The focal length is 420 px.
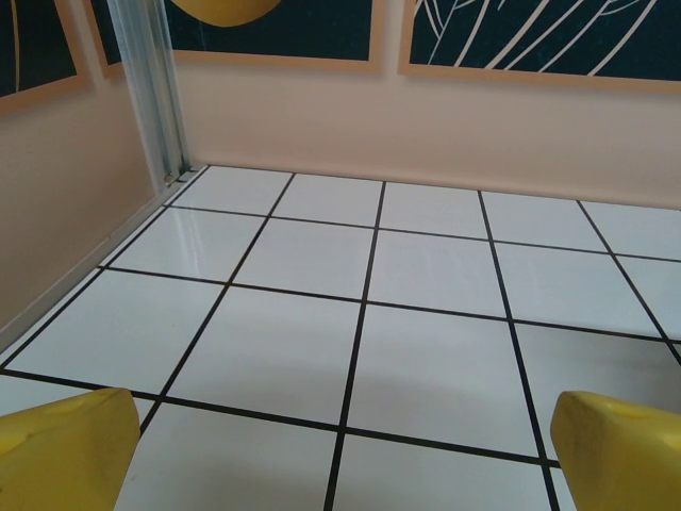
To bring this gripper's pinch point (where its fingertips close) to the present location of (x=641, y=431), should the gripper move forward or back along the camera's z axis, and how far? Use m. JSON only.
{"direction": "back", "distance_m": 0.023}

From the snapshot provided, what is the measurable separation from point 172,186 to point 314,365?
299mm

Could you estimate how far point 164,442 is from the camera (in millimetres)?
207

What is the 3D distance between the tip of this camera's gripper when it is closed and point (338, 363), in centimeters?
16.0

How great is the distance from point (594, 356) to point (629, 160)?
11.22 inches

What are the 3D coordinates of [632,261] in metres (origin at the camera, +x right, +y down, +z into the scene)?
(0.244, 0.003, 0.346)

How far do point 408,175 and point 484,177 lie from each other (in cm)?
8.6

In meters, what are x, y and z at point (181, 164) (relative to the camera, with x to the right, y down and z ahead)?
(-0.190, -0.113, 0.507)

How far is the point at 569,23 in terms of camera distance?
38.7 cm

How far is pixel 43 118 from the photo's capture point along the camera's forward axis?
339 mm

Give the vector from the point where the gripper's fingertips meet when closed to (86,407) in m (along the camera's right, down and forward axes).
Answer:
(-0.050, -0.006, -0.014)

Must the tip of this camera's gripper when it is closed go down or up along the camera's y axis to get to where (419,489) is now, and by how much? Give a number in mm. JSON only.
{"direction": "down", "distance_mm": 72}

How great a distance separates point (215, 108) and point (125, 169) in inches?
4.92

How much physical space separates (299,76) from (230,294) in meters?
0.271

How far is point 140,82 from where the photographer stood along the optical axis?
43.3 centimetres

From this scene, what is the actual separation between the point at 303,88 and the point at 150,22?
0.542ft

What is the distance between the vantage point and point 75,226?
36.8 centimetres

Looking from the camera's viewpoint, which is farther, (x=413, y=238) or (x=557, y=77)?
(x=557, y=77)

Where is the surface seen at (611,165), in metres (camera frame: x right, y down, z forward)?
(0.292, -0.099, 0.446)

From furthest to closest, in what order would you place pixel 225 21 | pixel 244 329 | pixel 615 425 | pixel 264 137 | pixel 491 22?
pixel 264 137
pixel 225 21
pixel 491 22
pixel 244 329
pixel 615 425

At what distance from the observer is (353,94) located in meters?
0.452

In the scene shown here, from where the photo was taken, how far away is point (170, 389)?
233mm

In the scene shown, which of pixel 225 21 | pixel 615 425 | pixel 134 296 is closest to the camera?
pixel 615 425

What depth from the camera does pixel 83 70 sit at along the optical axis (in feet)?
1.249

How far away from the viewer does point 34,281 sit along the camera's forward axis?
1.068ft

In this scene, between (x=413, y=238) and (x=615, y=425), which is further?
(x=413, y=238)

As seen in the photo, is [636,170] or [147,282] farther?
[636,170]
